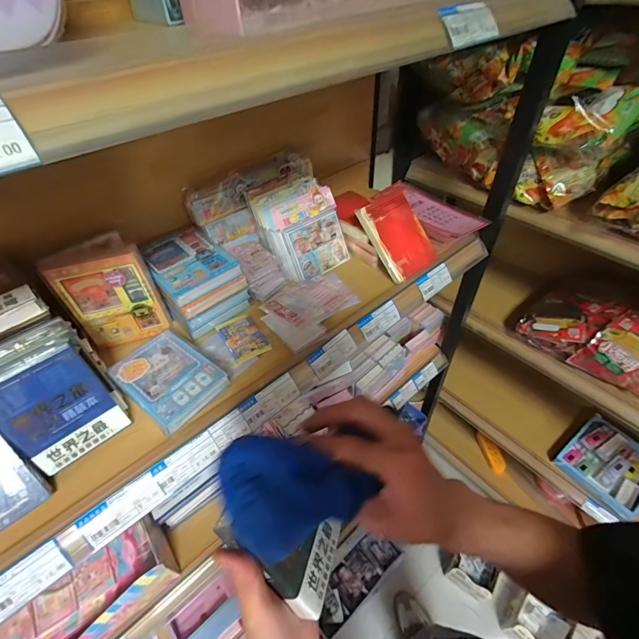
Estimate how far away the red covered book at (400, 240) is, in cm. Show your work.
Edges: (375, 198), (418, 273)
Physical span ≈ 14.8 cm
Span in the image = sqrt((418 - 375)^2 + (273 - 198)^2) = 86 px
Focal length ≈ 350 px
Distance = focal length * physical span / span in the image = 350 * 14.8 / 86 = 60.2 cm
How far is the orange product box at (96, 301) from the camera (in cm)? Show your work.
Edges: (81, 246), (128, 344)
Physical span ≈ 14.8 cm
Span in the image = sqrt((128 - 81)^2 + (344 - 246)^2) = 109 px
Distance = focal length * physical span / span in the image = 350 * 14.8 / 109 = 47.5 cm
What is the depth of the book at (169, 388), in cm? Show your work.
Edges: (139, 347), (201, 409)
Physical span ≈ 10.9 cm
Span in the image = sqrt((201 - 139)^2 + (409 - 347)^2) = 88 px
Distance = focal length * physical span / span in the image = 350 * 10.9 / 88 = 43.4 cm
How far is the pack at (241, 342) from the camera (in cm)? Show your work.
Edges: (232, 318), (256, 357)
Physical span ≈ 6.7 cm
Span in the image = sqrt((256 - 232)^2 + (357 - 318)^2) = 46 px
Distance = focal length * physical span / span in the image = 350 * 6.7 / 46 = 51.0 cm
